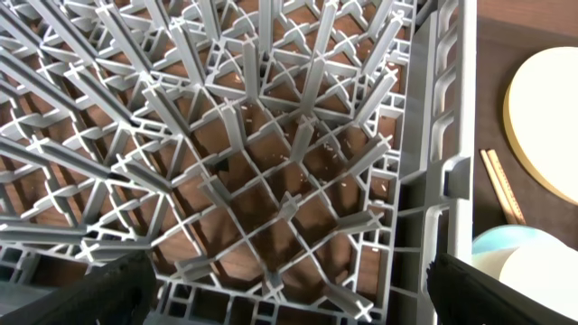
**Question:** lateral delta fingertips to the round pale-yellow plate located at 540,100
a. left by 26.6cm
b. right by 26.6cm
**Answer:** b. right by 26.6cm

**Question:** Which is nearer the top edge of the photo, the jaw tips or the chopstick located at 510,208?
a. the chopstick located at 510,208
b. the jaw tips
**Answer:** a. the chopstick located at 510,208

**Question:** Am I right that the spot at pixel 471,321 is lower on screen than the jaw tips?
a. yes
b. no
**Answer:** a. yes

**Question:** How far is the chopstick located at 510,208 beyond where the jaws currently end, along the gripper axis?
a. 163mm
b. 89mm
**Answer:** a. 163mm

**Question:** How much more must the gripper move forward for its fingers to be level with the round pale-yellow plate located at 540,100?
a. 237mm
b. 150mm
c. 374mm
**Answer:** a. 237mm

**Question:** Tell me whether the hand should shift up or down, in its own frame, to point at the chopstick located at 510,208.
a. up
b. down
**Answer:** b. down

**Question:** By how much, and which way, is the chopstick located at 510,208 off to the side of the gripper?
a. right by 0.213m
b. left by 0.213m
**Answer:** a. right by 0.213m

